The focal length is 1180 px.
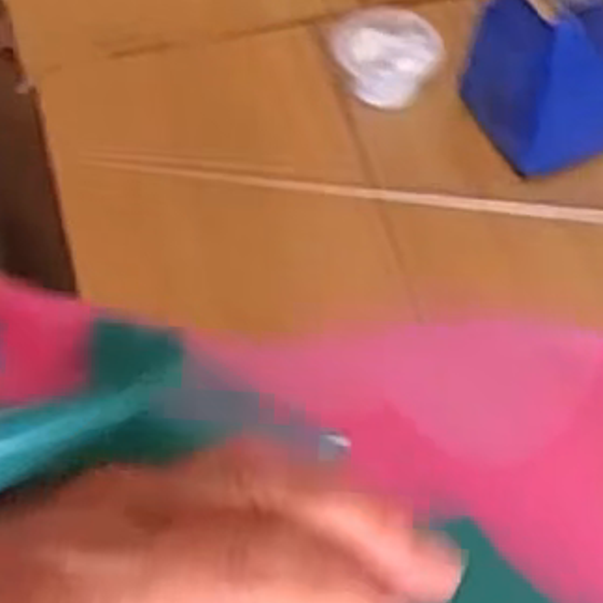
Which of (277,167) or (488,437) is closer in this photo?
(488,437)

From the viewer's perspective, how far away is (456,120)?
605mm

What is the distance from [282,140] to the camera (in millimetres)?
595

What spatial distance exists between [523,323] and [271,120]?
0.553ft

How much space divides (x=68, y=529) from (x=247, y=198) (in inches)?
13.31

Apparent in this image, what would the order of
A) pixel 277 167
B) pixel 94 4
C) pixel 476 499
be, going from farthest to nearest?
pixel 94 4
pixel 277 167
pixel 476 499

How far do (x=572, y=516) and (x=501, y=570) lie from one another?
3.8 centimetres

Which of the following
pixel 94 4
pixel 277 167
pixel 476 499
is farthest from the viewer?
pixel 94 4

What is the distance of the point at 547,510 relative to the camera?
0.490 m

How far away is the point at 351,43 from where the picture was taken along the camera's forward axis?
1.964 feet

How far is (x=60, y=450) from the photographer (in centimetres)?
28.5

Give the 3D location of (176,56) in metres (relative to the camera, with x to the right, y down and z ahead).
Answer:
(-0.067, -0.132, 0.629)

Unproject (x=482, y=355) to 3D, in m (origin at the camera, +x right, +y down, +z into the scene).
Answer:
(0.079, 0.023, 0.520)

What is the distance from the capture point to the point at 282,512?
25.2 centimetres

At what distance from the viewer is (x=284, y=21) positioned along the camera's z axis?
25.56 inches

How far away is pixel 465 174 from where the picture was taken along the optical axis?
1.941 ft

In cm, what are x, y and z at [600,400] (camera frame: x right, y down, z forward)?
(12.8, 4.2, 51.8)

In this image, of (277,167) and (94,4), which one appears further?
(94,4)

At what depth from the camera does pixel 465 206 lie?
583 mm

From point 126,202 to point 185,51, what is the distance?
0.097m

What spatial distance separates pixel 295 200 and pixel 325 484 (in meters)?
0.339

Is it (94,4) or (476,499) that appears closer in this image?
(476,499)

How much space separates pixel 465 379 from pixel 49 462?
26.4 centimetres
